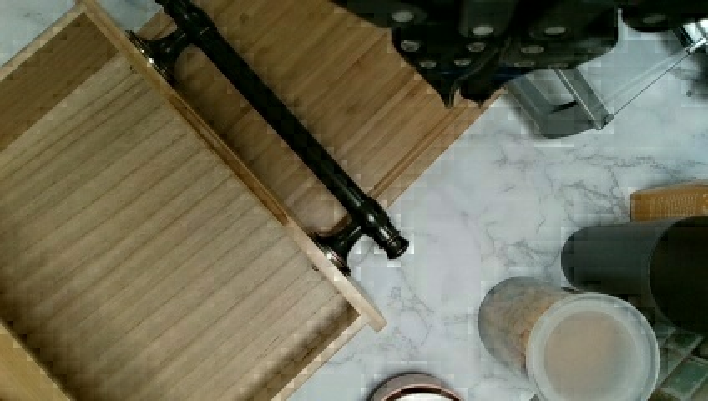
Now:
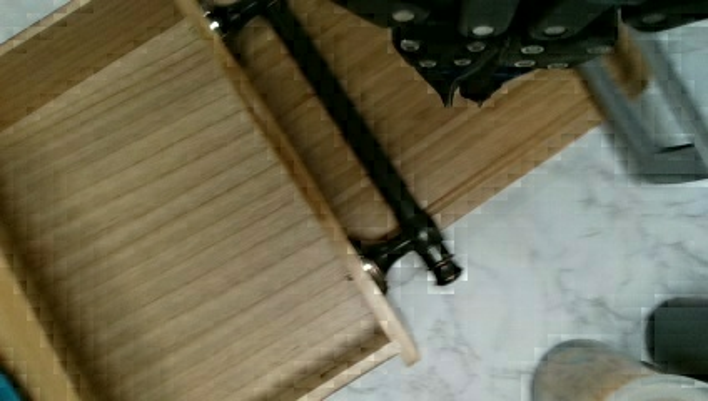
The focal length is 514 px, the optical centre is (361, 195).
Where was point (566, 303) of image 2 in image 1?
[496, 250]
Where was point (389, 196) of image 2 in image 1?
[336, 188]
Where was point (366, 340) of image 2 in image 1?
[338, 316]
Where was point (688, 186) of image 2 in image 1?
[579, 135]
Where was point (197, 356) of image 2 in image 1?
[189, 364]
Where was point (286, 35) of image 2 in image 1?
[217, 58]
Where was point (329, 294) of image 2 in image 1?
[298, 285]
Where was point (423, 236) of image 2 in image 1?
[371, 219]
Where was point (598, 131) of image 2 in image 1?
[500, 101]
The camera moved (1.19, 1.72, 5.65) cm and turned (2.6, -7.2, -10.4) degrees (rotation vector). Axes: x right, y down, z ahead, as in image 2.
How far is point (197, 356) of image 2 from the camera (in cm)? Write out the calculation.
Same point in image 1: (189, 364)
Lens distortion: small
With the camera's turn undone = (189, 364) rotated by (-2.6, 7.2, 10.4) degrees = (227, 356)
Shift in x = 227 - 197 = 30 px
Pixels from centre = 227 - 361 = -134 px
Depth = (focal length * move right - pixels from centre * move ahead) / shift = (514 * 1.19 - (-134) * 5.65) / 30 = (611.66 - (-757.1)) / 30 = 1368.76 / 30 = 45.6 cm
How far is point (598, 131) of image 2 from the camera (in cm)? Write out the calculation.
Same point in image 1: (500, 101)
Lens distortion: small
With the camera's turn undone = (500, 101) rotated by (-2.6, 7.2, 10.4) degrees = (584, 155)
Shift in y = 155 - 131 = 24 px
Pixels from centre = 155 - 195 = -40 px
Depth = (focal length * move down - pixels from centre * move ahead) / shift = (514 * 1.72 - (-40) * 5.65) / 24 = (884.08 - (-226)) / 24 = 1110.08 / 24 = 46.3 cm
